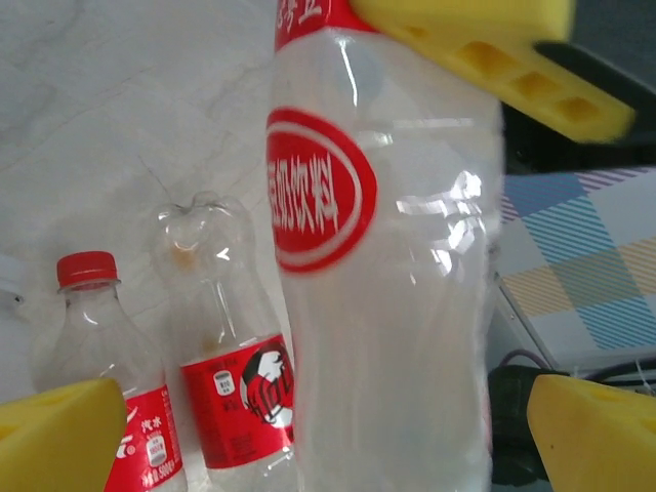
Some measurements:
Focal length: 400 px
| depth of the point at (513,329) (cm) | 62.6 |
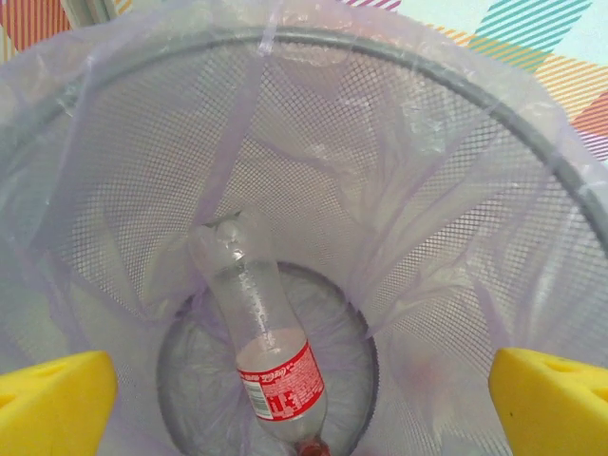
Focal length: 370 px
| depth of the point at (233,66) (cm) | 18.7 |
